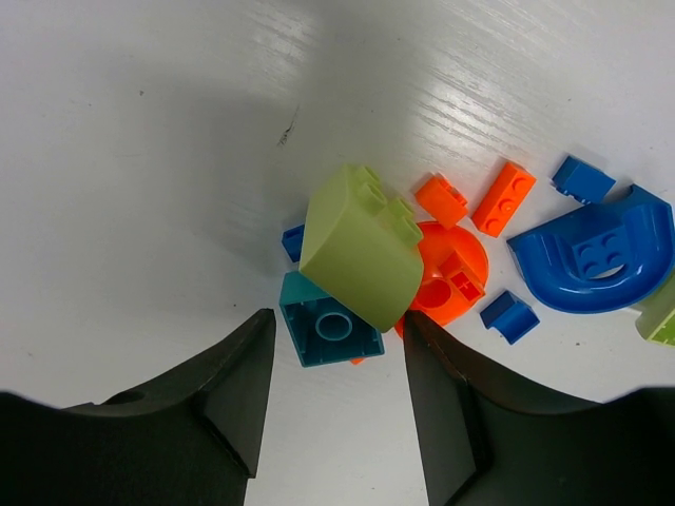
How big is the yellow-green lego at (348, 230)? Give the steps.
Real size ≈ 4.5 cm
Edges: (310, 201), (419, 284)
Apparent size = √((419 - 310)² + (284 - 201)²) = 137 px
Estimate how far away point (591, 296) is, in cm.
15.5
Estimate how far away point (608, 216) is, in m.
0.138
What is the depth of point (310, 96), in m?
0.127
